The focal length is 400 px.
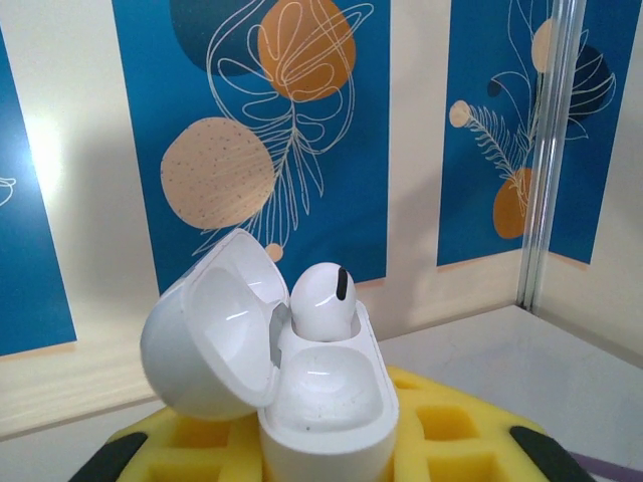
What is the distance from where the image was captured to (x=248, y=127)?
0.607 m

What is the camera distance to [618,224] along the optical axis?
29.95 inches

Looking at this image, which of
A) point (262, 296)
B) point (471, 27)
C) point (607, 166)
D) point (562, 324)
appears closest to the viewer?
point (262, 296)

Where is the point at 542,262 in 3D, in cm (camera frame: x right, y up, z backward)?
(51.7, -5.6, -92.4)

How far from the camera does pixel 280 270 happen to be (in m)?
0.694

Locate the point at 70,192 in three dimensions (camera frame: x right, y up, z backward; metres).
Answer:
(-0.344, 0.064, -0.536)

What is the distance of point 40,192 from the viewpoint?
0.522m

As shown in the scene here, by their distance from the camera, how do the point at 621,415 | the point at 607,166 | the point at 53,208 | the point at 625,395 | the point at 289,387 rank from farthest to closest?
the point at 607,166
the point at 625,395
the point at 621,415
the point at 53,208
the point at 289,387

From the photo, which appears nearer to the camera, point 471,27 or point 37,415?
point 37,415

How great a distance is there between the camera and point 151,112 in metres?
0.548

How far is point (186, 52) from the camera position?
0.545 m

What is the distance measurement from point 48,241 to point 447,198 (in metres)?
0.689

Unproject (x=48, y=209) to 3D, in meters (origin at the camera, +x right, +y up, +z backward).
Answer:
(-0.372, 0.040, -0.531)

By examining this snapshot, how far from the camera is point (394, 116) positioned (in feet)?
2.303

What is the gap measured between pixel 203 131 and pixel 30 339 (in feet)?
1.286

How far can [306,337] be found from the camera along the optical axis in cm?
8.0

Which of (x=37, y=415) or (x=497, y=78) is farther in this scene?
(x=497, y=78)

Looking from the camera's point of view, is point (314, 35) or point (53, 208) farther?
point (314, 35)

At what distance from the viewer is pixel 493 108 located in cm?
78.8

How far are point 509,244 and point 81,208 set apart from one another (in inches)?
33.62

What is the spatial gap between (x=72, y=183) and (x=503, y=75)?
2.561 ft

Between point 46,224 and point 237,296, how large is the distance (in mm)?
590

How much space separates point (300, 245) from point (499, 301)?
1.807 feet
